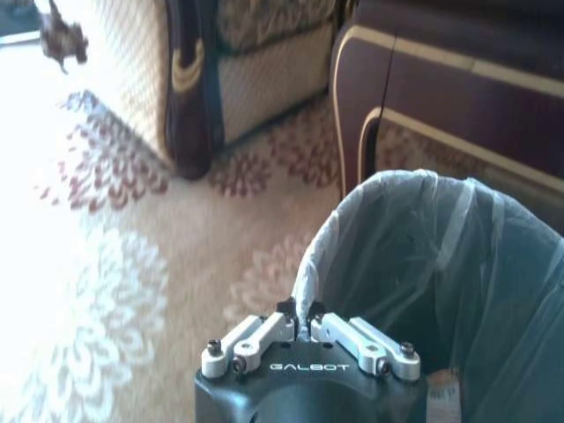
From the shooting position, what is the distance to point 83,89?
1345 mm

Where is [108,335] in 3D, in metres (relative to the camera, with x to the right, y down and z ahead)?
(-0.380, 0.197, 0.604)

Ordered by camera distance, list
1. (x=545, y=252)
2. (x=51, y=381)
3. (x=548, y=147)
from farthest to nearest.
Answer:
(x=51, y=381), (x=548, y=147), (x=545, y=252)

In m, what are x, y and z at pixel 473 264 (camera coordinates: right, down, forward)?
(0.157, 0.034, 0.240)

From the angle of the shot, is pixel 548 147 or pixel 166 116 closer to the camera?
pixel 548 147

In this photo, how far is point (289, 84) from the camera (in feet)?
3.679

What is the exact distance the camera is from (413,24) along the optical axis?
0.450 metres

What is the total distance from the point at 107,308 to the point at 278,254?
0.417 meters

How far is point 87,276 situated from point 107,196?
10.10 inches

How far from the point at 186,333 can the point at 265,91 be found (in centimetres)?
68.9

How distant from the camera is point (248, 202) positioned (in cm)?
91.4

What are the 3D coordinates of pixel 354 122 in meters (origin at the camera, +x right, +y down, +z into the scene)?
(0.140, -0.140, 0.593)

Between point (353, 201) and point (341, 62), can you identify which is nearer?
point (353, 201)

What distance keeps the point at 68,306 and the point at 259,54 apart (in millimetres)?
739

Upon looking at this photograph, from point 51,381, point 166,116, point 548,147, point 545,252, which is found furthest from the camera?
point 166,116

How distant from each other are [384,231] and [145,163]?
3.169ft

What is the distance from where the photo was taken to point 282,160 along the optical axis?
1064mm

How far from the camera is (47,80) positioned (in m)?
1.411

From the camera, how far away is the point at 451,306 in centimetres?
25.8

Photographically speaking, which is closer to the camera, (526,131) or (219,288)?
(526,131)

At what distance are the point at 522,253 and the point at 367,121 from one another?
384 mm

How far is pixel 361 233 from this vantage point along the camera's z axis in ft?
0.788

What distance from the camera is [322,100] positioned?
4.437ft
